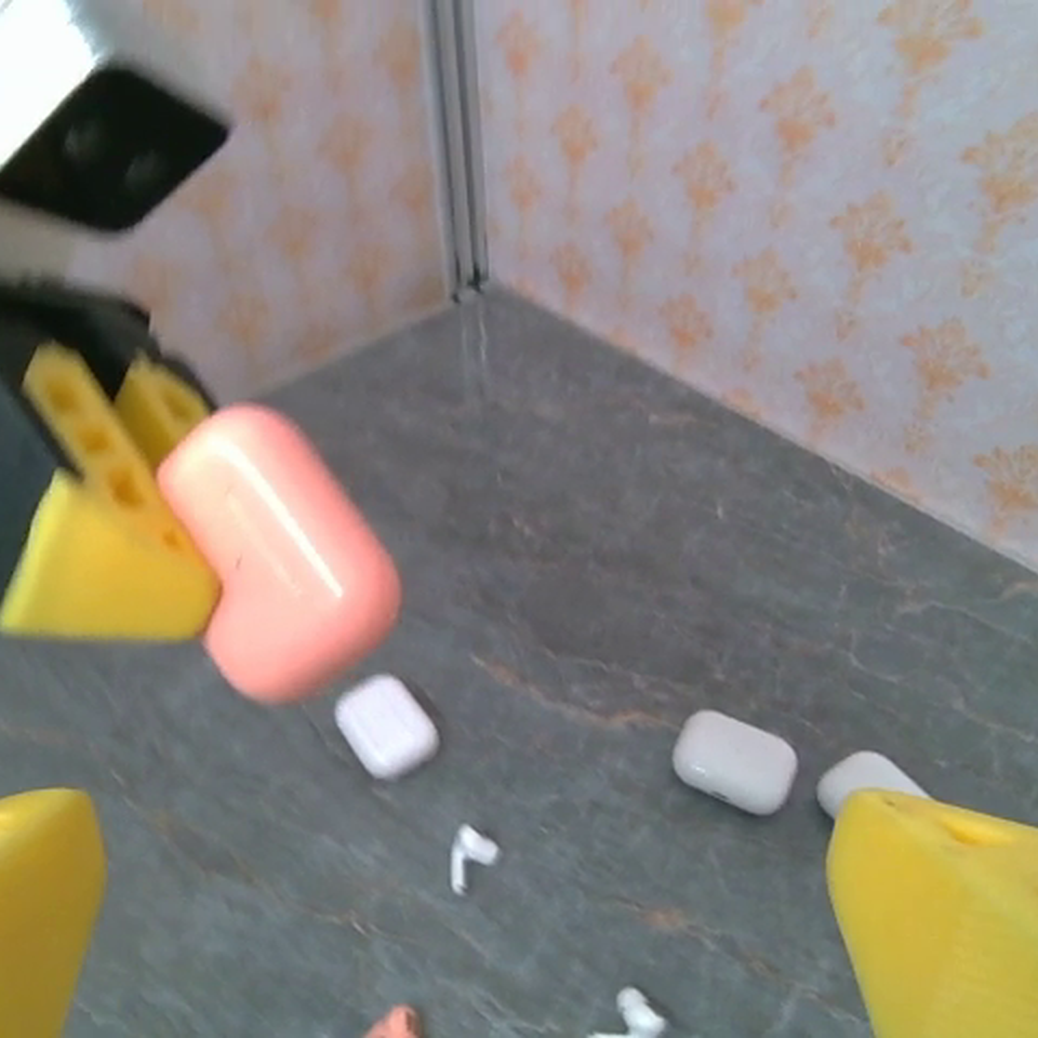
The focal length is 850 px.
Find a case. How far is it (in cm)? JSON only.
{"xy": [280, 552], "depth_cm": 17.1}
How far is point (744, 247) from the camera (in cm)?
64.1
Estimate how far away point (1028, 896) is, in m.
0.067
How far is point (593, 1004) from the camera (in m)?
0.377
